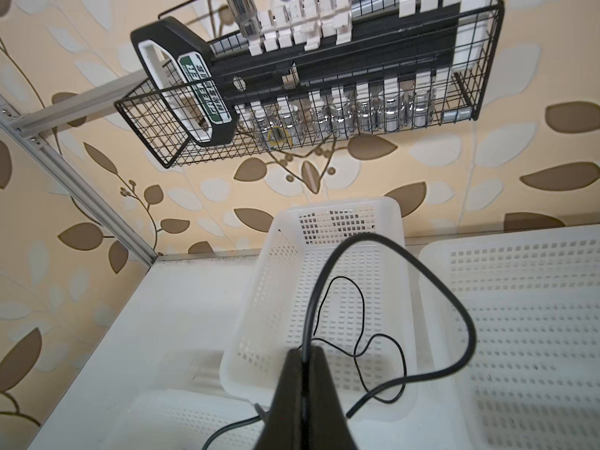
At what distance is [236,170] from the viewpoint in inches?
21.04

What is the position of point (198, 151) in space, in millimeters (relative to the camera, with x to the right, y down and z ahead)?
(-139, -95, 346)

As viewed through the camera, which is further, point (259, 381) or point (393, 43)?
point (259, 381)

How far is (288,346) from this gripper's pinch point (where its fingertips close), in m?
0.40

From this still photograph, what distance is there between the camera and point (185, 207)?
64.4 cm

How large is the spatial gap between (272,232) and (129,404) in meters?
0.34

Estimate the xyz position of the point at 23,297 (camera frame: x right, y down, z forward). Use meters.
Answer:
(-0.599, 0.147, 0.561)

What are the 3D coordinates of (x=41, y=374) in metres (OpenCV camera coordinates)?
(-0.576, 0.311, 0.580)

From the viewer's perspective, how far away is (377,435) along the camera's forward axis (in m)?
0.34

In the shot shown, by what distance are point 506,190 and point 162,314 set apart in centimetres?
77.1

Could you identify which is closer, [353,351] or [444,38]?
[444,38]

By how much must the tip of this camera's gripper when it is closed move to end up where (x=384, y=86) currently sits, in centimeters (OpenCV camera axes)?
(7.6, -16.6, 12.9)

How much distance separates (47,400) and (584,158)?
1136 millimetres

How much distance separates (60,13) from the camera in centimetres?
39.1

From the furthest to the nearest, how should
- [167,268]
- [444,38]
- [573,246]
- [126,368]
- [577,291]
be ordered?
[167,268]
[126,368]
[577,291]
[573,246]
[444,38]

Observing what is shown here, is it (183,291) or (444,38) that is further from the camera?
(183,291)

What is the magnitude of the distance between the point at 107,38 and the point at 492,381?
0.74 m

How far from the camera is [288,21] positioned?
0.21 m

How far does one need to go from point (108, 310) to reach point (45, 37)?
1.976 ft

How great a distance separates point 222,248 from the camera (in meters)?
0.73

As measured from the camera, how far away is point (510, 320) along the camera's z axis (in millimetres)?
376

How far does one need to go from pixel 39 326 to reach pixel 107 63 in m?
0.56

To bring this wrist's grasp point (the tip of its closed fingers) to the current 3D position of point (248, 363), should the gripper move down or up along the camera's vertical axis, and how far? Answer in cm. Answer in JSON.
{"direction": "down", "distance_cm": 15.3}

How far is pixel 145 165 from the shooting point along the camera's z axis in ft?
1.88

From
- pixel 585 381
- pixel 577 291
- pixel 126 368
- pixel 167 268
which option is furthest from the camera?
pixel 167 268

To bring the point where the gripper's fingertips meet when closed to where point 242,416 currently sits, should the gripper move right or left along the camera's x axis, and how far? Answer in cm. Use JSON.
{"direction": "left", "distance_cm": 7.2}

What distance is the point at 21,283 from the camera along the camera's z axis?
21.99 inches
